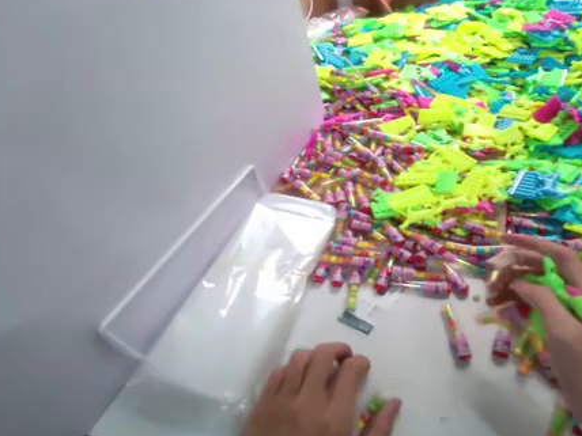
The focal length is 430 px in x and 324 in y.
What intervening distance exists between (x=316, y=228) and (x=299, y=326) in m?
0.128

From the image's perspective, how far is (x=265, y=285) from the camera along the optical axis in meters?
0.453

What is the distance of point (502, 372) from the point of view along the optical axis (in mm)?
384

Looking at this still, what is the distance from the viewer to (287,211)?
51.0 cm

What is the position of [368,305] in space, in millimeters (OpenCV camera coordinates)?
(80, 111, 451)

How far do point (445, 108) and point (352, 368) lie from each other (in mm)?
467

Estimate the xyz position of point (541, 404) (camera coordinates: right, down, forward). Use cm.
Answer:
(20.0, 19.3, 36.0)

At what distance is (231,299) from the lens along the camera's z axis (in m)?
0.446

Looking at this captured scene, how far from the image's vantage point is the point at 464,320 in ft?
1.355

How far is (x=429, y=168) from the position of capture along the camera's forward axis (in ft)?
1.716

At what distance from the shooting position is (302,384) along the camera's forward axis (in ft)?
1.191

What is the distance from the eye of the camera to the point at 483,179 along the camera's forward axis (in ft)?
1.606

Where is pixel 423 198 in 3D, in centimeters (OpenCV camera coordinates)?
(15.3, -2.7, 48.0)

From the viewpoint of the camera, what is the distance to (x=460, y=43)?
2.337ft
